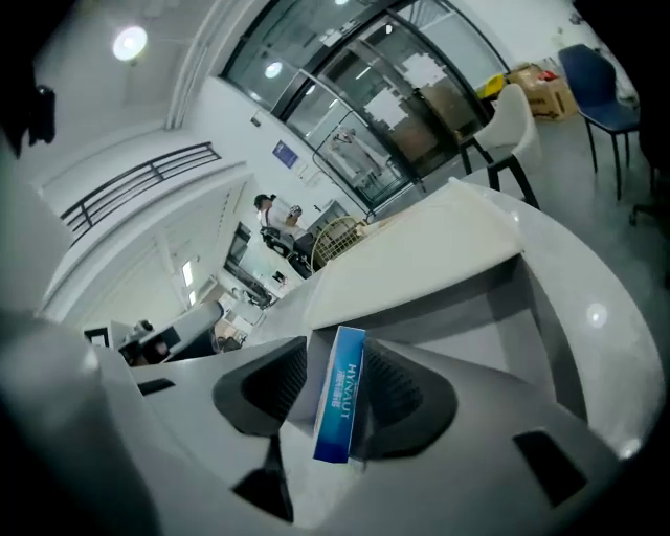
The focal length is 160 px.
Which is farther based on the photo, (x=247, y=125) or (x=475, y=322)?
(x=247, y=125)

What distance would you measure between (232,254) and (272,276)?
1.855m

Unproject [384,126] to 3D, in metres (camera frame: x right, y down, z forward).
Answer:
(0.739, -2.064, 1.899)

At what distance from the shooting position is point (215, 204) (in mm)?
2779

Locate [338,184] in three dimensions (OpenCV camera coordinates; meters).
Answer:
(0.048, -1.276, 2.439)

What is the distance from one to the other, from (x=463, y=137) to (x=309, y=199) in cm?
277.2

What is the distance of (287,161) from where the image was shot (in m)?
2.377

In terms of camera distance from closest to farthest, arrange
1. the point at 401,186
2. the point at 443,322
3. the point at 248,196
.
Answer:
1. the point at 443,322
2. the point at 401,186
3. the point at 248,196

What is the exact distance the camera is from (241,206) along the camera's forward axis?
326.8 centimetres

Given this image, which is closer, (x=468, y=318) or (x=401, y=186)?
(x=468, y=318)

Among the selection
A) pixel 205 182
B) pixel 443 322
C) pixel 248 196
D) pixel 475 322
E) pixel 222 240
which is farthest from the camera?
pixel 222 240

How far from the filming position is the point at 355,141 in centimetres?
176.3

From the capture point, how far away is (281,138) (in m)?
2.127

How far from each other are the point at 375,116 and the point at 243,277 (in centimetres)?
588.4

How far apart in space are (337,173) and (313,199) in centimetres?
63.5

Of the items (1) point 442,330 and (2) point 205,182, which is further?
(2) point 205,182

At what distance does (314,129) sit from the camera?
7.175ft

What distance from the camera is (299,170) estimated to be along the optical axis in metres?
2.437

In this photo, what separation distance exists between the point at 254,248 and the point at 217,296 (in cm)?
281.2

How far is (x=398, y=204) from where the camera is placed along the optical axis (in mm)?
2374

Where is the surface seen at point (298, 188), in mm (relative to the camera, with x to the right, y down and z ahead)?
(-664, -1332, 2671)

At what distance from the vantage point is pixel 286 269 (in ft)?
11.759

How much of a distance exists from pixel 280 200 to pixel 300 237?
63.17 inches
